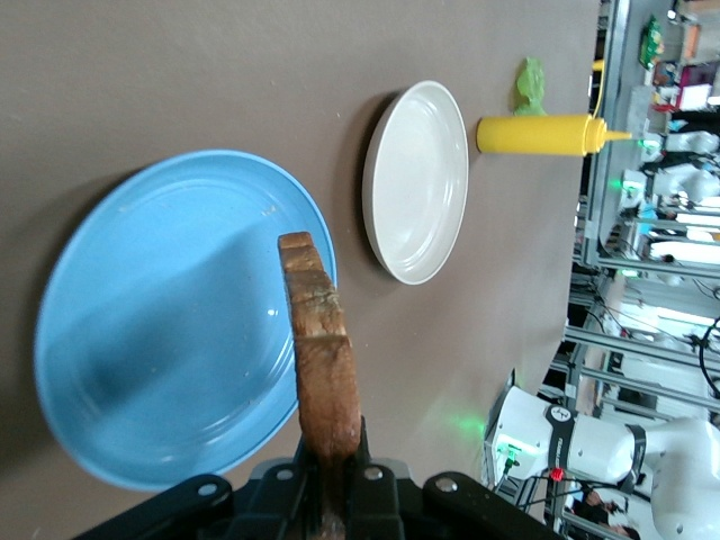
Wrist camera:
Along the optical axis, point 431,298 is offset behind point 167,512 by 47 cm.
